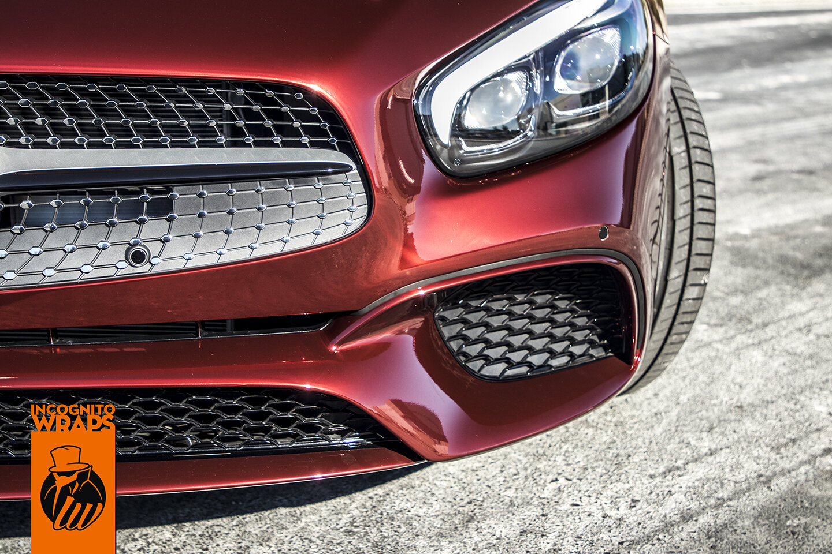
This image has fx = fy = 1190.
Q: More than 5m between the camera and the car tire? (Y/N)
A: N
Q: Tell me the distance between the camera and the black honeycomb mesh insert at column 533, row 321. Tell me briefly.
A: 2.16m or so.
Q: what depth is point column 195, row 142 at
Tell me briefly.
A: About 1.92m from the camera.
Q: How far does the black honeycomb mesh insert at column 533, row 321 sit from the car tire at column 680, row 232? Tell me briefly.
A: That's roughly 0.42m.
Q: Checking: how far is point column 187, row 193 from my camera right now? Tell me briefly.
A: It's about 1.92m away.
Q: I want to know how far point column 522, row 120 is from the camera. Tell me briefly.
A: It's about 1.99m away.
